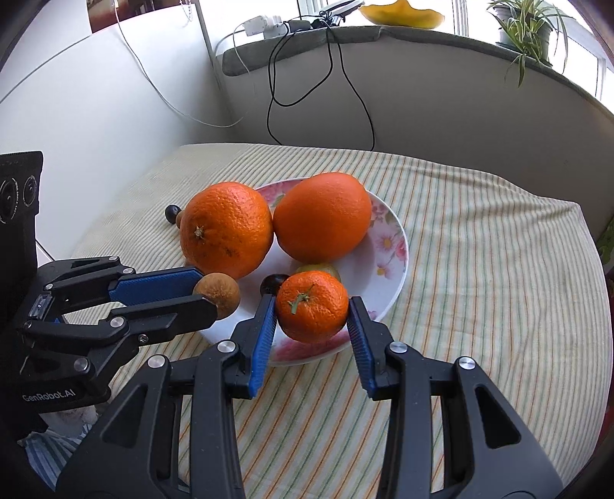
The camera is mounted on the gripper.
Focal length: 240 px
How far back from the lens is the floral plate at 392,246? Tell me briefly.
Looks like 17.2 cm.
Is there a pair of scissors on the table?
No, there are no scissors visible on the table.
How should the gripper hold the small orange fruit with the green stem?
Gently, around its sides
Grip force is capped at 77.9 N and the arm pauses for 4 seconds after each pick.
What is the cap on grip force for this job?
The grip force is capped at 77.9 N.
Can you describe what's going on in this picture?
Black robot grippers reach over a table with a striped cloth, where round fruits sit on and around a plate, with cables and a potted plant in the background.
